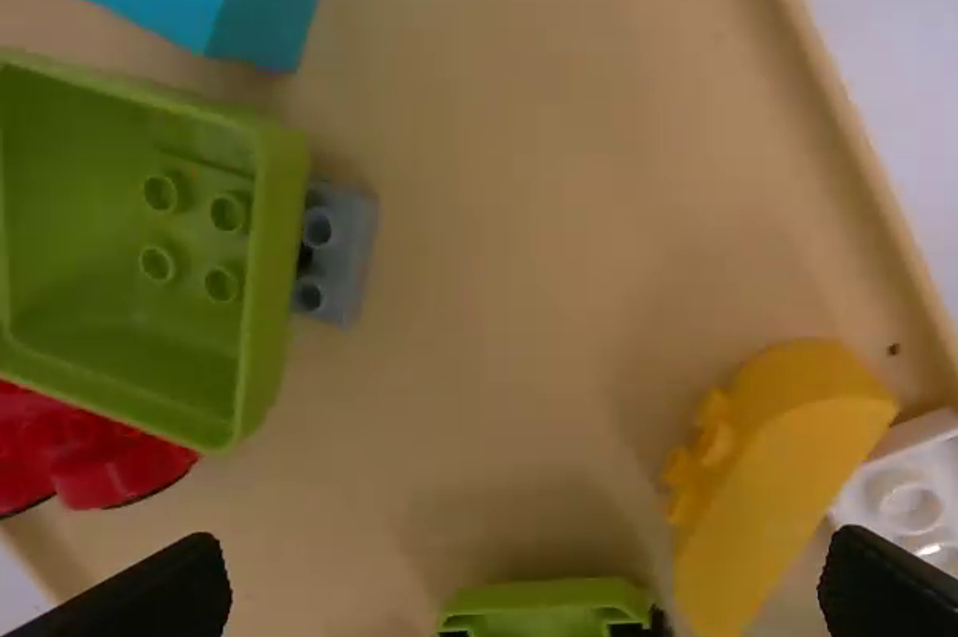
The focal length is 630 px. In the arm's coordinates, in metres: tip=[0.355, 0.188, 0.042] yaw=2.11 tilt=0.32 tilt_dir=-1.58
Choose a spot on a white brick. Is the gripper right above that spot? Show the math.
White brick: at (933, 508)
Going straight down, the gripper lands at: (597, 403)
Gap right in the image ≈ 0.074 m
Gap up in the image ≈ -0.012 m
Image right, in the arm's axes = (cos(yaw), sin(yaw)) = (cos(2.11), sin(2.11)) = (-0.513, 0.858)
Image up, in the arm's axes = (-sin(yaw), cos(yaw)) = (-0.858, -0.513)
Move = gap right · image right + gap up · image up = 0.074 · (-0.513, 0.858) + (-0.012) · (-0.858, -0.513) = (-0.028, 0.070) m
Goal = tip + move = (0.355, 0.188) + (-0.028, 0.070) = (0.327, 0.258) m
Length of the move = √((-0.028)² + 0.070²) = 0.075 m
Lined up (within 0.02 m)? 0.075 ≥ 0.02, so no
